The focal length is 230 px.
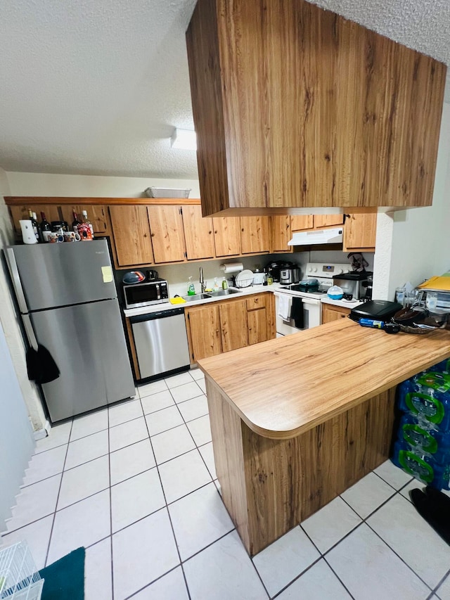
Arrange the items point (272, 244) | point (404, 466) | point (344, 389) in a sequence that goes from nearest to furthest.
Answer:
point (344, 389) → point (404, 466) → point (272, 244)

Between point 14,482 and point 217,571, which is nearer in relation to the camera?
point 217,571

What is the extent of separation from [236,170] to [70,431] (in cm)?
264

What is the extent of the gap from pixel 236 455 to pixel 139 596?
778 mm

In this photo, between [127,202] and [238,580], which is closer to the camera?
[238,580]

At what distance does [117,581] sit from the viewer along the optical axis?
1.13 meters

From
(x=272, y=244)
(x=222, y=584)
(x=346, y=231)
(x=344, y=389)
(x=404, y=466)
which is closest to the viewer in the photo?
(x=344, y=389)

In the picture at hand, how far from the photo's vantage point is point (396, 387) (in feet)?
4.99

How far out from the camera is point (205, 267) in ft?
11.5

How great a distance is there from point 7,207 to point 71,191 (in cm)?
66

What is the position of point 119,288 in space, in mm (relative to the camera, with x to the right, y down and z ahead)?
(-1332, -142, 2922)

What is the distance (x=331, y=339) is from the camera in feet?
4.66

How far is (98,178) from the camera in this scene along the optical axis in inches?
107

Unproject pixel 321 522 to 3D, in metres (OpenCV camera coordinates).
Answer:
(0.54, 1.25, 1.30)

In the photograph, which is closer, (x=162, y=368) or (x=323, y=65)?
(x=323, y=65)

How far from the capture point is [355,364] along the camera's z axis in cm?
111

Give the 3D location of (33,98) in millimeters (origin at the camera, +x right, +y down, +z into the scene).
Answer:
(-1092, -1150, 1322)

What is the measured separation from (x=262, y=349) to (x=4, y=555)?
1.53 metres

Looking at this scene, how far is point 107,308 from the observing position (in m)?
2.31

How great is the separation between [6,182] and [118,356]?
203 centimetres

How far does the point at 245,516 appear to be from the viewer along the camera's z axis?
1.12 meters

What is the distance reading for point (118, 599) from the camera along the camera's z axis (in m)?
1.06

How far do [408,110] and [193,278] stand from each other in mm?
2732
